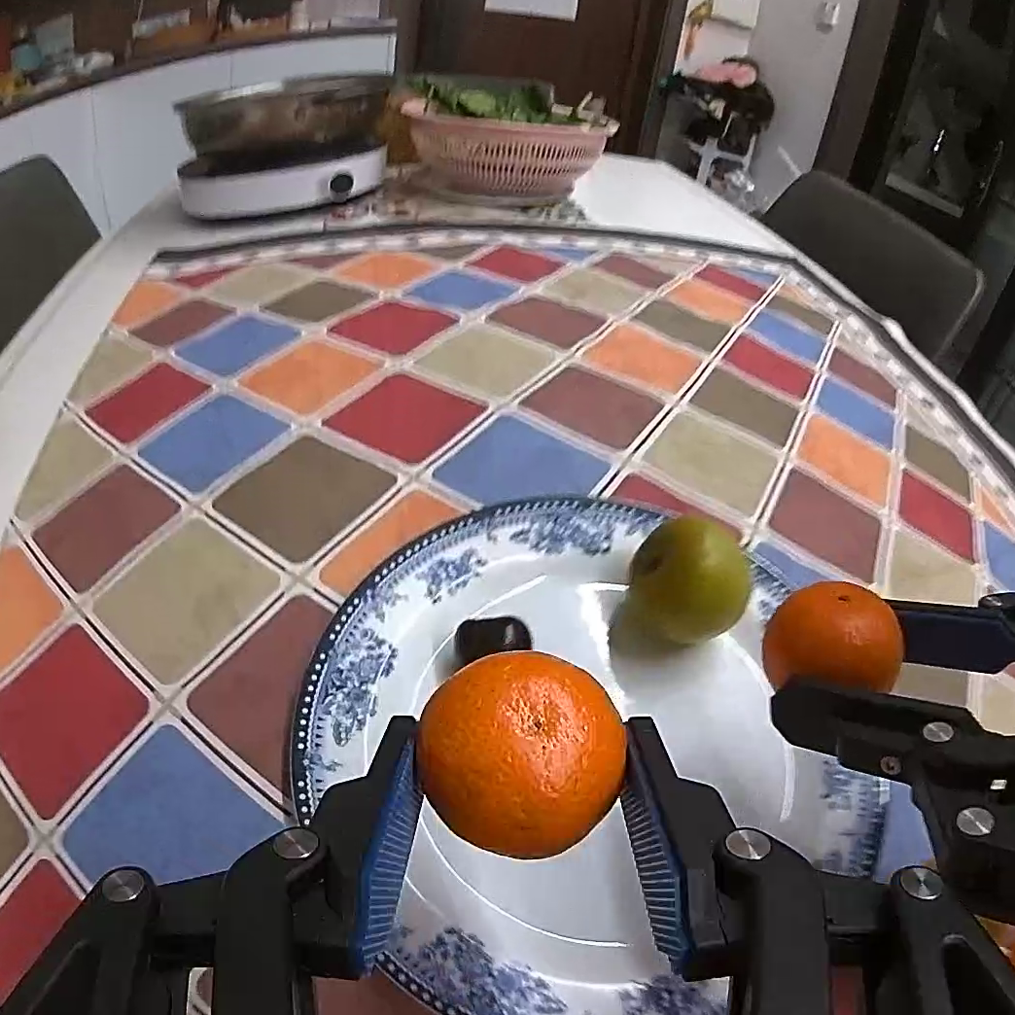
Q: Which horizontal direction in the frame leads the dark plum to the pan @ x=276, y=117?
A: left
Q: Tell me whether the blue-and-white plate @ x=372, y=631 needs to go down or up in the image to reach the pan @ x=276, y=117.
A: up
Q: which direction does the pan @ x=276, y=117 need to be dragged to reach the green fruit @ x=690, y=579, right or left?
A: right
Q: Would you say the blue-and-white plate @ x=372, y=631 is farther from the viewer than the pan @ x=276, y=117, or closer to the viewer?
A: closer
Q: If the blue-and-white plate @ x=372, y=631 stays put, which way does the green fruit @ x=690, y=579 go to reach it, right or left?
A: left
